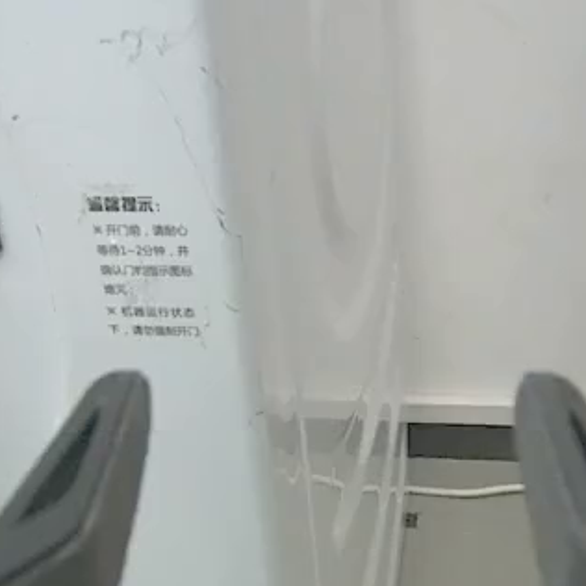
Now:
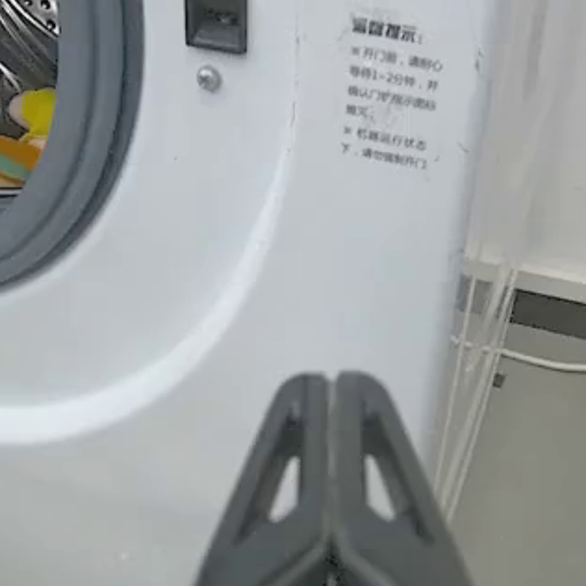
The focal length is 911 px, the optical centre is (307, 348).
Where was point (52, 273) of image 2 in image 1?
out of view
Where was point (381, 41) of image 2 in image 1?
[120, 216]
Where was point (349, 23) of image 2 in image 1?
[85, 203]
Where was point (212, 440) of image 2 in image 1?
out of view
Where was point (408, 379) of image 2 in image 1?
[245, 557]
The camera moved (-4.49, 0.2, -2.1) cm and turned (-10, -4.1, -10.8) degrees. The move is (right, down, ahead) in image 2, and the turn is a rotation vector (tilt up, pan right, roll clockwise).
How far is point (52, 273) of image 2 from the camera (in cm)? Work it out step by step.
In image 1: out of view, so can't triangulate
Estimated depth ≈ 41.4 cm
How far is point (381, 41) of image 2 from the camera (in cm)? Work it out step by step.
In image 1: (120, 216)
Lens distortion: small
With the camera's turn undone = (120, 216) rotated by (10, 4.1, 10.8) degrees = (224, 23)
Parallax in x = 224 − 381 = -157 px
Pixels from centre = 224 − 307 = -83 px
Depth = (focal length × move right − pixels from centre × move ahead) / parallax = (911 × (-4.49) − (-83) × (-2.1)) / (-157) = (-4090.39 − 174.3) / (-157) = -4264.69 / (-157) = 27.2 cm
